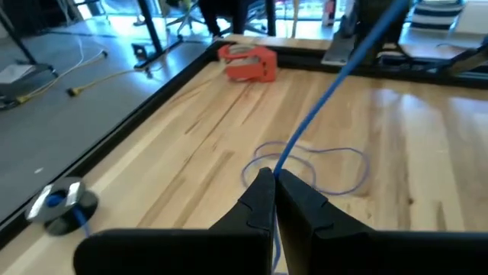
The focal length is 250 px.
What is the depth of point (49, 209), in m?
0.29
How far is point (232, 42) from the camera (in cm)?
68.3
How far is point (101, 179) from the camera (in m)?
0.37
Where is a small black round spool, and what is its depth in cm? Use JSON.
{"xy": [55, 216], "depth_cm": 28.9}
